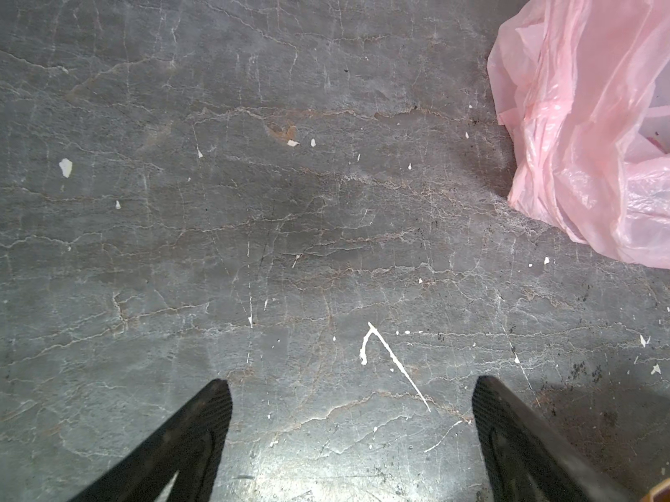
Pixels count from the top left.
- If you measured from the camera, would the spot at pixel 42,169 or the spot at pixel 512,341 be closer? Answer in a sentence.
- The spot at pixel 42,169 is closer.
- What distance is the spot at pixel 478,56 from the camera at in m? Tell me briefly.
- Somewhere near 0.225m.
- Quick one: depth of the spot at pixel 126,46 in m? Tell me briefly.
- Approximately 0.183m.
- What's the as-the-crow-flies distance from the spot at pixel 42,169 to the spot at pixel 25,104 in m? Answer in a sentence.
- I'd say 0.038m.
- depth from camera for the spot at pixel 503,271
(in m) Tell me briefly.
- 0.209m, roughly.
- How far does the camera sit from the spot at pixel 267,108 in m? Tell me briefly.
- 0.193m or so.
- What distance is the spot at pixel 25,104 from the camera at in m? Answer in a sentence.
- I'd say 0.172m.
